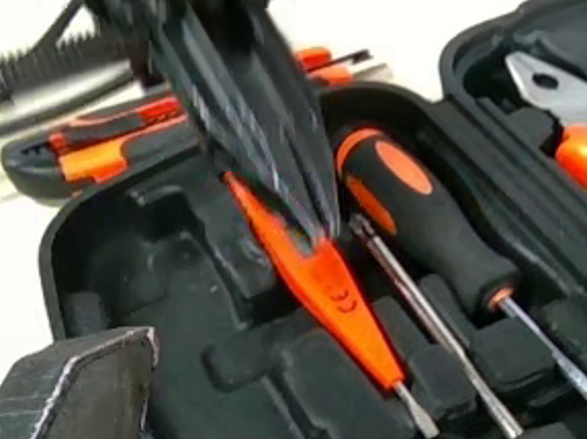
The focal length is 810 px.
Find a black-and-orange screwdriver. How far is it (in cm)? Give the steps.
Position in the image: (318, 278)
Edge pixels: (316, 316), (357, 288)
Span in pixels = √((357 − 316)² + (316 − 288)²) = 50 px
Physical span ≈ 1.4 cm
Distance = focal length × physical span / span in pixels = 810 × 1.4 / 50 = 22.7 cm
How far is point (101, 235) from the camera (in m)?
0.27
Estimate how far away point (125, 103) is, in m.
0.32
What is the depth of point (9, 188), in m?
0.31
